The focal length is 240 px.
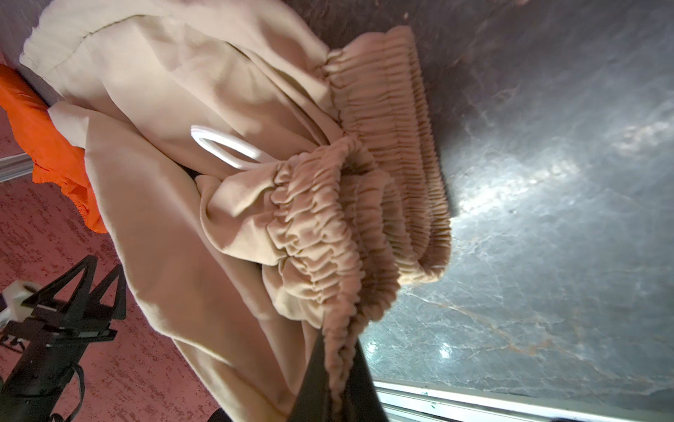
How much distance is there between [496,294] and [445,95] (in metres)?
0.11

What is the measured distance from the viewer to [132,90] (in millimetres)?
209

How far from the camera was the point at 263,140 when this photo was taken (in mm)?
140

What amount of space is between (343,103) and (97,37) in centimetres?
25.0

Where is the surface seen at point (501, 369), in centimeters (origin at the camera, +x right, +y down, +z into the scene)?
(12.1, 11.1, 17.1)

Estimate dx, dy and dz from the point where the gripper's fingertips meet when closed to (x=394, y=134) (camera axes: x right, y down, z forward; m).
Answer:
(0.031, -0.083, 0.024)

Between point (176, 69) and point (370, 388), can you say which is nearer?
point (370, 388)

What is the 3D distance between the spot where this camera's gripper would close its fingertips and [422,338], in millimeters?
141

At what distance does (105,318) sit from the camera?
34.6 centimetres

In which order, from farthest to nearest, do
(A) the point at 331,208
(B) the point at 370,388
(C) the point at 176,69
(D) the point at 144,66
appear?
(D) the point at 144,66 → (C) the point at 176,69 → (A) the point at 331,208 → (B) the point at 370,388

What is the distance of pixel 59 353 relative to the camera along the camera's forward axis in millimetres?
299

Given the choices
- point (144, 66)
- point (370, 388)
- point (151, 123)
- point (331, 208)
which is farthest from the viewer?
point (151, 123)

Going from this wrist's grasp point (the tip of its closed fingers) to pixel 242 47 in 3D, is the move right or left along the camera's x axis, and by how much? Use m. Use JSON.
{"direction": "left", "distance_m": 0.048}

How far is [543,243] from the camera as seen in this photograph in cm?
11.7

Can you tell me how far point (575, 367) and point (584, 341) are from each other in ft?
0.08

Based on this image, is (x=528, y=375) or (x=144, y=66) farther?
(x=144, y=66)

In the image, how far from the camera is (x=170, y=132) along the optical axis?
205mm

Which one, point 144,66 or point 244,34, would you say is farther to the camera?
point 144,66

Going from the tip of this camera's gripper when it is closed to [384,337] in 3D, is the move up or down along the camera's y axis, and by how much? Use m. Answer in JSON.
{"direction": "down", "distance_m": 0.068}

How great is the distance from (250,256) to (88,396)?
814mm

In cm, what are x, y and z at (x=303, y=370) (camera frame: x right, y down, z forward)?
(-1.8, 9.2, 14.1)

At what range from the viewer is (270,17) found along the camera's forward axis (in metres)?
0.12

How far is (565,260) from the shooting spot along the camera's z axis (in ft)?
0.38

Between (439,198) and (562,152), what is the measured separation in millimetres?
50

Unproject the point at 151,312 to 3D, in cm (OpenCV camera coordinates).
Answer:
(-11.1, 6.1, 14.5)

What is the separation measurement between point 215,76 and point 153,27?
72 mm

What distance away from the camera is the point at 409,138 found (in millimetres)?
115
